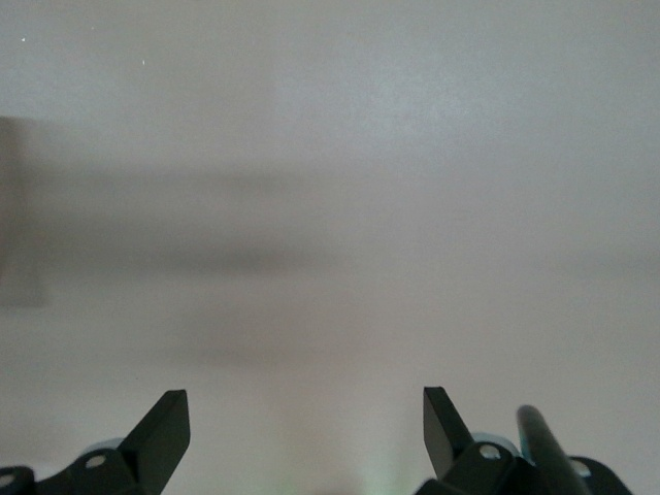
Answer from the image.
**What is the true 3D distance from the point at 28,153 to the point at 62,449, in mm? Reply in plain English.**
Measured point to point, the point at 28,153 and the point at 62,449 are 457 millimetres apart.

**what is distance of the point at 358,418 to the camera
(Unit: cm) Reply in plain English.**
Looking through the camera, the point at 358,418 is about 61.0 centimetres away.

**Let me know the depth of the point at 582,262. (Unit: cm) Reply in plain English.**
From where the picture was taken, the point at 582,262 is about 54.0 centimetres away.

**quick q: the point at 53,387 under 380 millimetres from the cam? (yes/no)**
No

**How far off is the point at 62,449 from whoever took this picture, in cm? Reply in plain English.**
The distance between the lens and the point at 62,449 is 62.5 centimetres.

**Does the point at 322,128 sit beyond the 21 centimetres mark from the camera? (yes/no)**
Yes

